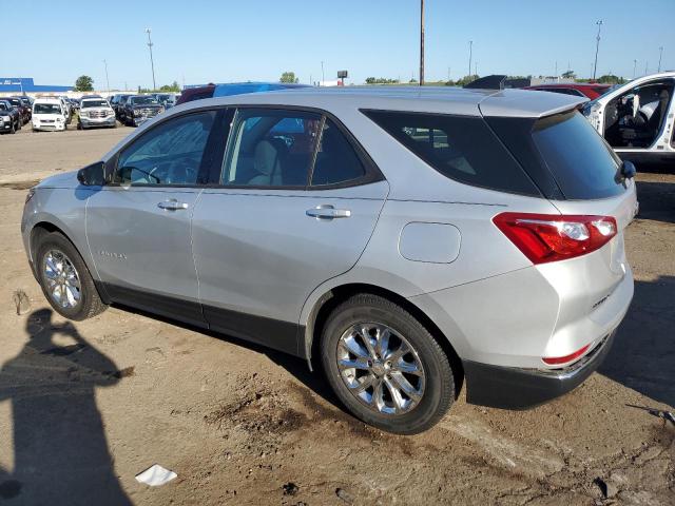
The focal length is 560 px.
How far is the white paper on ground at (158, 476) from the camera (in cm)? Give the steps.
Endpoints: (135, 479), (177, 474)
Real size ≈ 21.4 cm
Size in the image = sqrt((177 - 135)^2 + (479 - 474)^2) = 42 px
Distance from the camera = focal length * real size / size in the image = 560 * 21.4 / 42 = 285.3 cm
